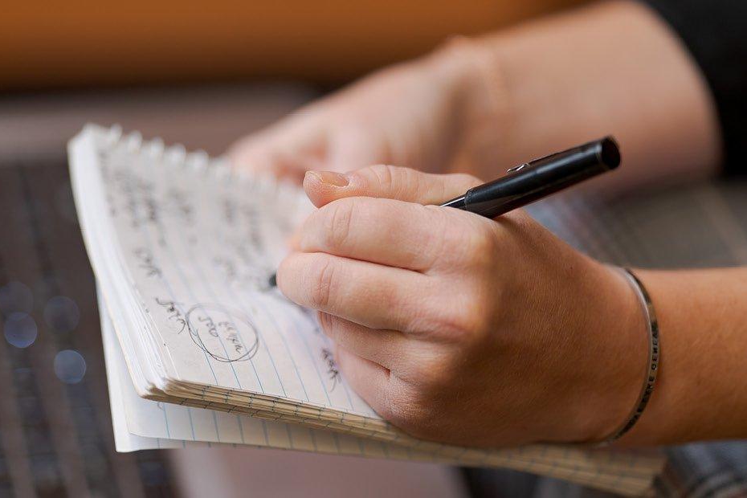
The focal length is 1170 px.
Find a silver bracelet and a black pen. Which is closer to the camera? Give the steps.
Silver bracelet: pixel (650, 356), depth ≈ 42.1 cm
Black pen: pixel (533, 181), depth ≈ 38.0 cm
Comparison: 38.0 < 42.1
Closer: black pen
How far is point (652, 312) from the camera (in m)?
0.420
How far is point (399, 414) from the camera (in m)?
0.404
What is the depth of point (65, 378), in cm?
57.4
